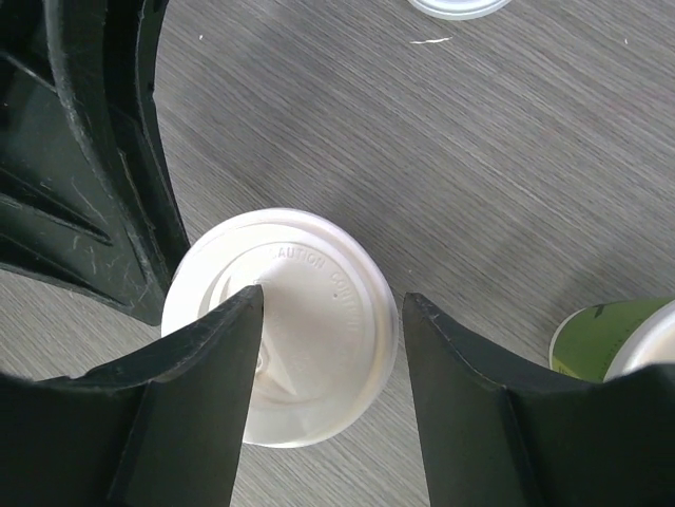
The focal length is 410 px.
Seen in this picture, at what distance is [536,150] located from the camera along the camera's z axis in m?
0.247

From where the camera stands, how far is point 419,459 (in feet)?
0.815

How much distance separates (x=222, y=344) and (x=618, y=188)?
0.243m

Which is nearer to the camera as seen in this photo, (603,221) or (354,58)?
(603,221)

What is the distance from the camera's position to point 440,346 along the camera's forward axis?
0.098 meters

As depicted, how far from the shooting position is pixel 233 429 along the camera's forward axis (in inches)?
4.41

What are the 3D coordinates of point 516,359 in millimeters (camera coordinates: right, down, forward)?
(37, 22, 86)

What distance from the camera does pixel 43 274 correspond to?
138 mm

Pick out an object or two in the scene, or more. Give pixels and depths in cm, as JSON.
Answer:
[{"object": "lid", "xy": [315, 263], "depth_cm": 14.4}]

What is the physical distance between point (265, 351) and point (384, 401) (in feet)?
0.429

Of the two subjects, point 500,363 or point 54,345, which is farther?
point 54,345

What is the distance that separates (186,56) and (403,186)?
181 mm

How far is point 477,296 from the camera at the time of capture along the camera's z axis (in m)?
0.248

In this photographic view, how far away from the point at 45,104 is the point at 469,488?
147 millimetres

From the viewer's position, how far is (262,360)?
149 millimetres

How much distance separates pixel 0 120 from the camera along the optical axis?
0.121 meters

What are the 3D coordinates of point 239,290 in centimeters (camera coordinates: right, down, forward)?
(-3.4, 1.3, 14.1)
